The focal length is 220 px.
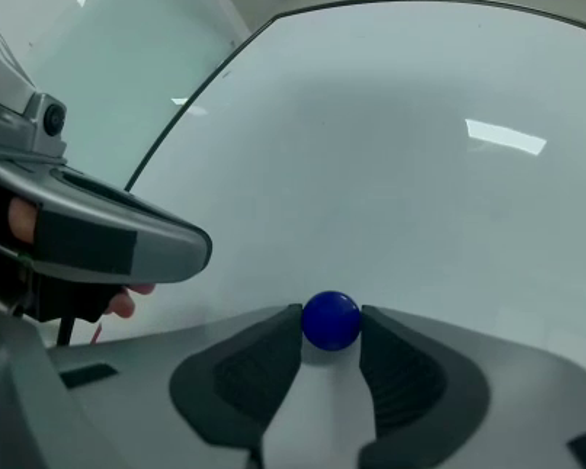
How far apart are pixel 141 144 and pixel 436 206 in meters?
1.484

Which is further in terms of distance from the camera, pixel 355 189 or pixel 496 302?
pixel 355 189

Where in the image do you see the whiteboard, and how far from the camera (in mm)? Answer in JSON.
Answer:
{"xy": [502, 176], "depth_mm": 94}

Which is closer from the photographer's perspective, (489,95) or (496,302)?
(496,302)

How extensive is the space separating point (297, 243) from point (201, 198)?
4.81 inches

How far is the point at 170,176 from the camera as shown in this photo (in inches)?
10.34

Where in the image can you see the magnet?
(330,320)

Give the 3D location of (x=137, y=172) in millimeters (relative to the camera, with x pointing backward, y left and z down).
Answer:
(-326, 262, -94)

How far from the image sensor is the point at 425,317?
0.107m

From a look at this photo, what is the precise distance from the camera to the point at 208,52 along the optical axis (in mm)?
1108

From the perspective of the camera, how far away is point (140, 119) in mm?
1047

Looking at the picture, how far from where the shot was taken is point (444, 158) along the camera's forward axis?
115mm

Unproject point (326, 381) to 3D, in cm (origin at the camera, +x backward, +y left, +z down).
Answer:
(-11.4, -1.6, 8.3)

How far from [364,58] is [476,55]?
0.374ft

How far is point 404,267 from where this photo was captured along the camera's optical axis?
0.112 metres

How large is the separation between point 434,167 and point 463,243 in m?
0.052

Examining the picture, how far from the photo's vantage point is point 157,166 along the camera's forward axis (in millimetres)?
295

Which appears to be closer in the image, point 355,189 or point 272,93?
point 355,189

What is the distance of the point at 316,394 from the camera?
4.51 inches
